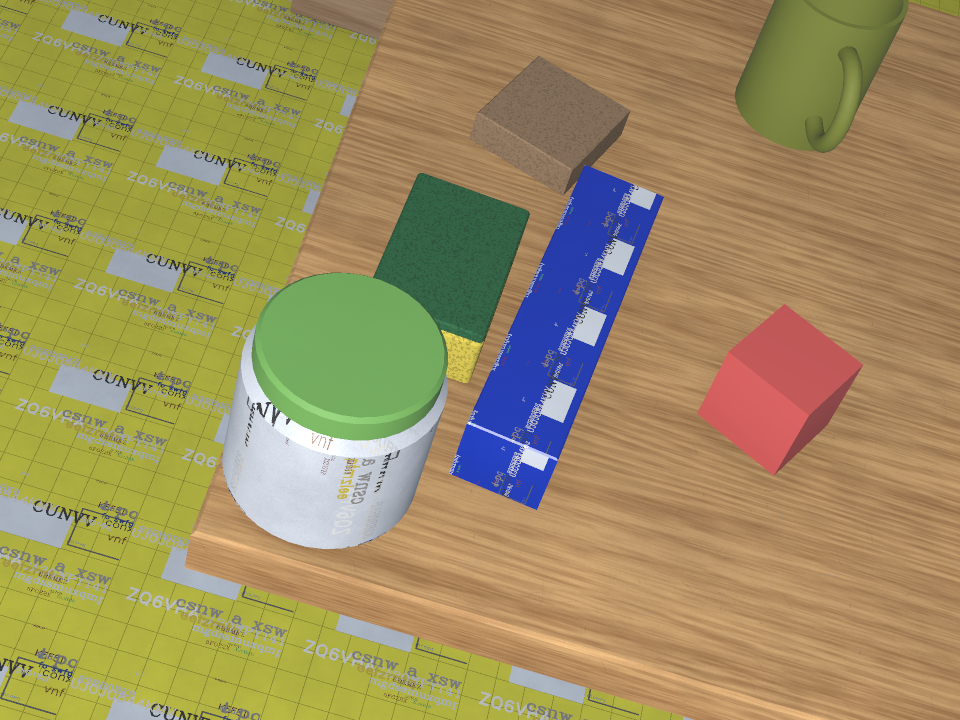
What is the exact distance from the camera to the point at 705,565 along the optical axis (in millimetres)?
860

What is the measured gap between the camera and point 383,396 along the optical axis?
759 mm

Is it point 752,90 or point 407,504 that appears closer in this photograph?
point 407,504

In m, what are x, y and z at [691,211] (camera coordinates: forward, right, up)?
(1.009, 0.115, 0.081)

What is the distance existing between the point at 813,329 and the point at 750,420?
5.5 centimetres

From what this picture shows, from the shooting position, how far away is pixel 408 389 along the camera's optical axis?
30.07 inches

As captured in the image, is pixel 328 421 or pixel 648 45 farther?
pixel 648 45

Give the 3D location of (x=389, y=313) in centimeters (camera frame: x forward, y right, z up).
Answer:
(78.8, -3.8, 2.0)

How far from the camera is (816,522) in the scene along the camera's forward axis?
891mm

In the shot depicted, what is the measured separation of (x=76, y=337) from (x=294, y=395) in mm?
1330

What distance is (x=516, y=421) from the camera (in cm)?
83.6

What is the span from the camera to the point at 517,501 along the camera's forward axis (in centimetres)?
85.7

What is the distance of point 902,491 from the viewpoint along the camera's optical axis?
915mm

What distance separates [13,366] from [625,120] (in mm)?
1130

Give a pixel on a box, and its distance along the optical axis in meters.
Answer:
(556, 339), 0.873 meters

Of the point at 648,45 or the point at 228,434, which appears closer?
the point at 228,434

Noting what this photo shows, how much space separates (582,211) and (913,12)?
0.36m

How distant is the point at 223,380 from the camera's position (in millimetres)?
2034
